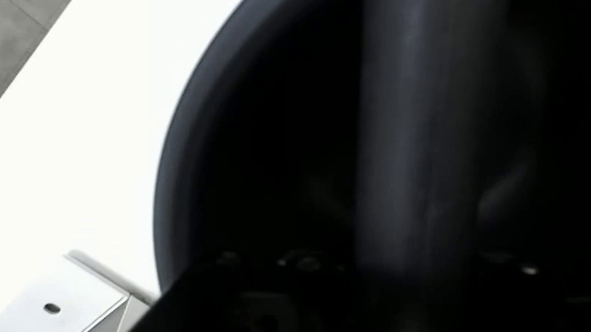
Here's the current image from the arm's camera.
| closer one (the spot at x=134, y=261, the spot at x=128, y=139) | The spot at x=128, y=139. |
| far object the spot at x=5, y=151 vs the spot at x=131, y=287 | The spot at x=131, y=287. |
| d(the spot at x=134, y=261, the spot at x=42, y=240) | 11.1 cm. |
| the spot at x=82, y=65-to-spot at x=16, y=260 depth gap | 13.8 cm. |
| camera range to the spot at x=42, y=240 | 63.6 cm. |
